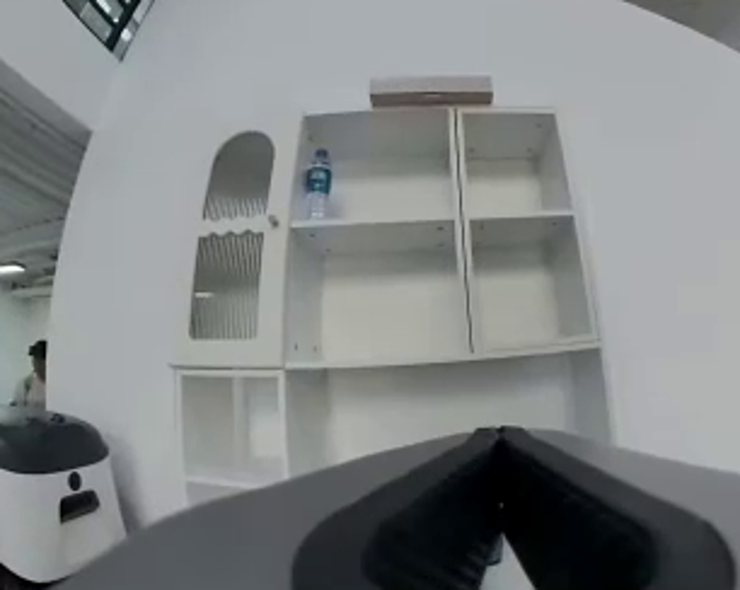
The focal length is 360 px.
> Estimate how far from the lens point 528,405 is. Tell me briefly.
The z-distance from the camera to point 528,405 is 36.2 inches.
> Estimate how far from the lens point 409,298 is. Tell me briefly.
The z-distance from the camera to point 409,298 is 40.0 inches.
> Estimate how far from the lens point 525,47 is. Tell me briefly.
The z-distance from the camera to point 525,47 is 42.7 inches.
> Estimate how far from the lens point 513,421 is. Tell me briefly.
The z-distance from the camera to point 513,421 is 36.4 inches.
